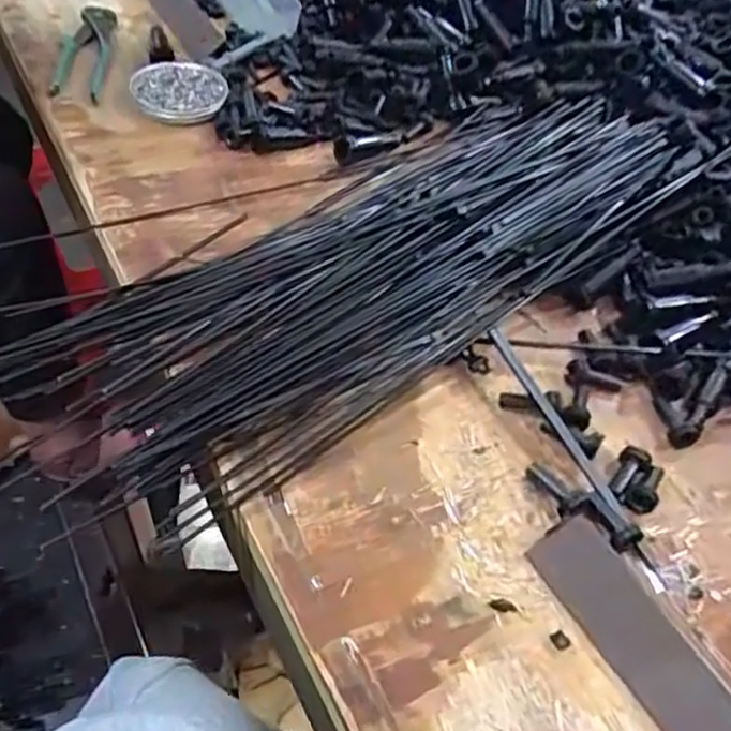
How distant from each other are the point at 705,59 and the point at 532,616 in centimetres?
59.6

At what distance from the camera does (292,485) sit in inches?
17.35

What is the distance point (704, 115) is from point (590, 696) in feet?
1.705

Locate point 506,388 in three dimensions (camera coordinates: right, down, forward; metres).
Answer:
(0.091, 0.016, 0.538)

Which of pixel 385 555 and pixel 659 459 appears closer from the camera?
pixel 385 555

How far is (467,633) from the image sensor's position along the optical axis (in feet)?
1.350

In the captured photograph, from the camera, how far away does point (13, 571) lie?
1055 millimetres

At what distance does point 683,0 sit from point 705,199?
15.50 inches

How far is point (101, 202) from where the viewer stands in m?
0.566

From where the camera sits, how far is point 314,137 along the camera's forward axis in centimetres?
67.9

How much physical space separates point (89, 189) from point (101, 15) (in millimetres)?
265

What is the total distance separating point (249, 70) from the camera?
728 millimetres

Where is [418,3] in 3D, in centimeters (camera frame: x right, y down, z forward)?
(4.6, -36.5, 78.1)

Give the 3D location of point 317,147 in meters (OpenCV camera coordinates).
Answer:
(-0.048, -0.195, 0.672)

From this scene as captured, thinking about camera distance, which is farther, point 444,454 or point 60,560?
point 60,560

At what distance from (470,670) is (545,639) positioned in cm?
4.8

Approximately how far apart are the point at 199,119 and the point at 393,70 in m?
0.206

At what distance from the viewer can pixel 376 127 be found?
0.705 metres

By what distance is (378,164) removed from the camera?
0.678 meters

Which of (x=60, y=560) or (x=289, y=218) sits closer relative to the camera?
(x=289, y=218)

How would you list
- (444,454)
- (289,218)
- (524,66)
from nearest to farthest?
(444,454)
(289,218)
(524,66)

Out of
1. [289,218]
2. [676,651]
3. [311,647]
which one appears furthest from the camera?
[289,218]

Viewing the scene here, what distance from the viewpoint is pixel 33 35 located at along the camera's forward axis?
2.359 feet
